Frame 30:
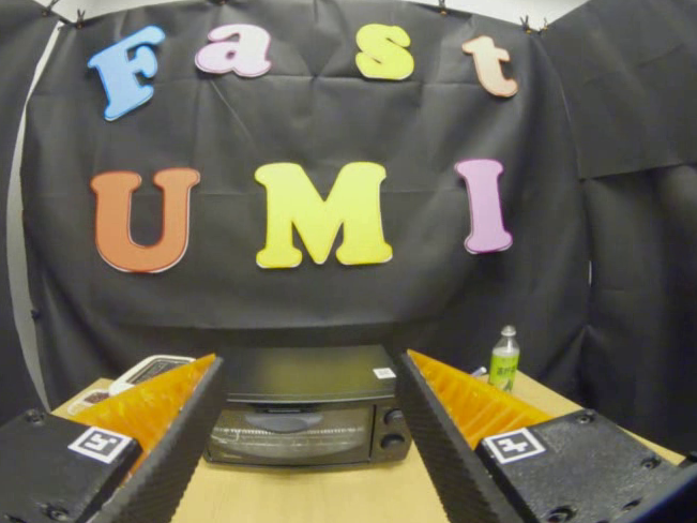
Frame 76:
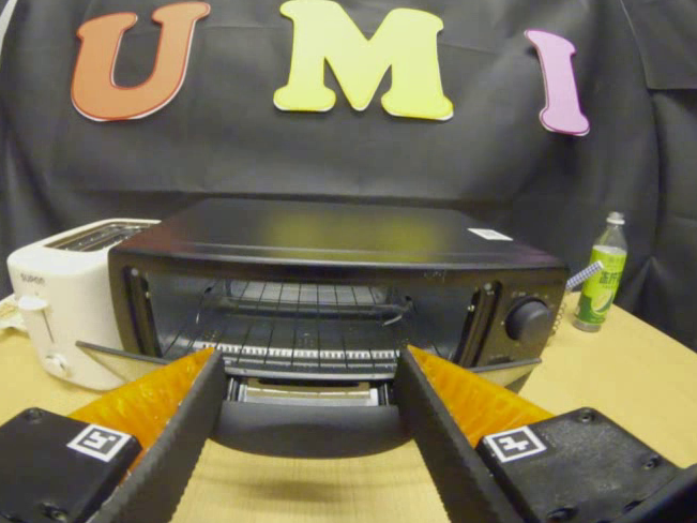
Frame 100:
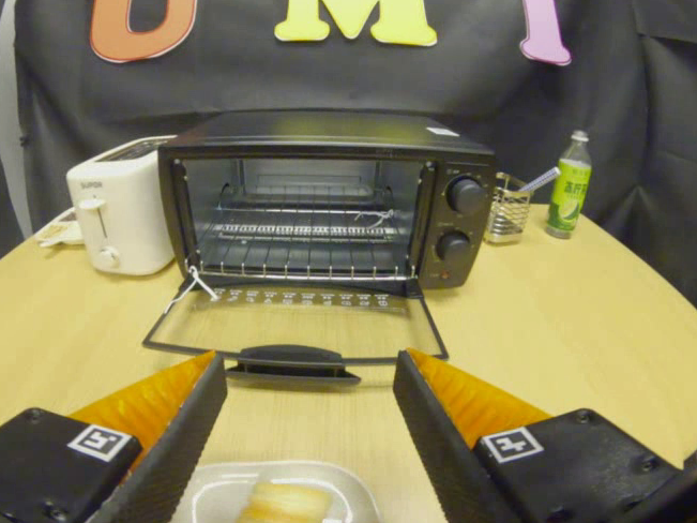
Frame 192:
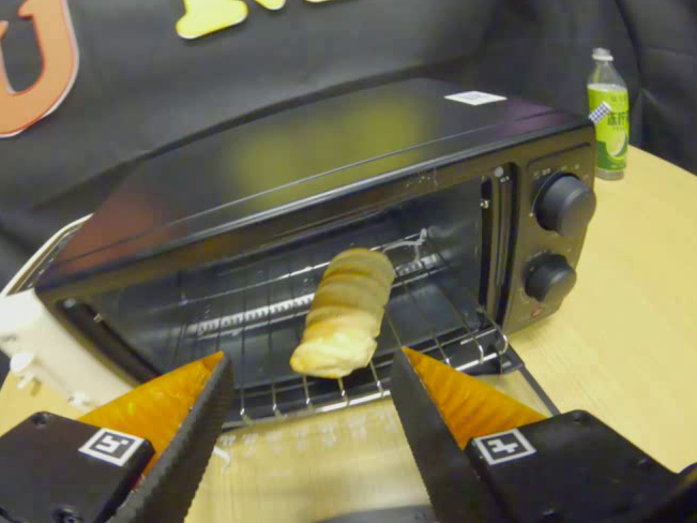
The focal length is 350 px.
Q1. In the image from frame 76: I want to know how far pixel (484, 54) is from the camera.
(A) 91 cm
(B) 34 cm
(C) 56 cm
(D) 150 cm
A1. (C)

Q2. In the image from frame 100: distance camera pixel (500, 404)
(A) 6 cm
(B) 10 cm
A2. (B)

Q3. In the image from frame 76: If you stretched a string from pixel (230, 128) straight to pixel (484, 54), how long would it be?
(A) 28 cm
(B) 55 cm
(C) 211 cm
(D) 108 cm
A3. (B)

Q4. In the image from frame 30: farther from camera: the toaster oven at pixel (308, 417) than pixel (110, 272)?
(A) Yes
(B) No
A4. (B)

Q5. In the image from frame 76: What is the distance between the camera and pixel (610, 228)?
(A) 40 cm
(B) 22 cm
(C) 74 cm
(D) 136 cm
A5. (A)

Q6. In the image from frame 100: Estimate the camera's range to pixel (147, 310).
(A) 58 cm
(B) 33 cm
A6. (B)

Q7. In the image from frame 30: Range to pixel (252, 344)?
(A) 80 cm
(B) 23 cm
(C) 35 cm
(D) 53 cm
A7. (A)

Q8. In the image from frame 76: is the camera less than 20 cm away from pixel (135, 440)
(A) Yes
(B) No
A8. (A)

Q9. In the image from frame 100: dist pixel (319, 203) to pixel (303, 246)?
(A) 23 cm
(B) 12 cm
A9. (B)

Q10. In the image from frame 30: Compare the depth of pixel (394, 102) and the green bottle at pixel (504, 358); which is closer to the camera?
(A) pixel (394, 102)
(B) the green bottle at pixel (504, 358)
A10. (B)

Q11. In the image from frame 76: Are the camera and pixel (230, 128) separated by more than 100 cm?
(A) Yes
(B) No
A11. (B)

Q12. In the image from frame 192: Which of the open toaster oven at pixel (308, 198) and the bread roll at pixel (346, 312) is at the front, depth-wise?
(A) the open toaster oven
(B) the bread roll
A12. (A)

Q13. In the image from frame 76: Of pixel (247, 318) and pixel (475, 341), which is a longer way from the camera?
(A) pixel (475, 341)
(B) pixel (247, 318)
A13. (B)

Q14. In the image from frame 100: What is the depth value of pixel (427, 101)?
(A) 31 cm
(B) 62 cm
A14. (B)

